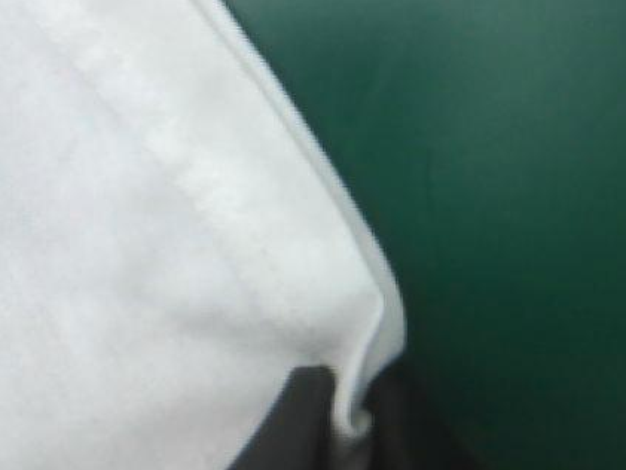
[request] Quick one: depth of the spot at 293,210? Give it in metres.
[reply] Close to 0.107 metres.
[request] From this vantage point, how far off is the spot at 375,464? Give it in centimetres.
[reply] Estimated at 10.1 centimetres.
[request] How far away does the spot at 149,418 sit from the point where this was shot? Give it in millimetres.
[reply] Approximately 121 millimetres.
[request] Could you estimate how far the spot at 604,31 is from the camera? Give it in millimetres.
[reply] About 99 millimetres.
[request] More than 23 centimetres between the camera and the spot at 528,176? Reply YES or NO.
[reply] NO
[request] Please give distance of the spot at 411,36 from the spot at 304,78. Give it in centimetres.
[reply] About 1.6 centimetres, straight-line.
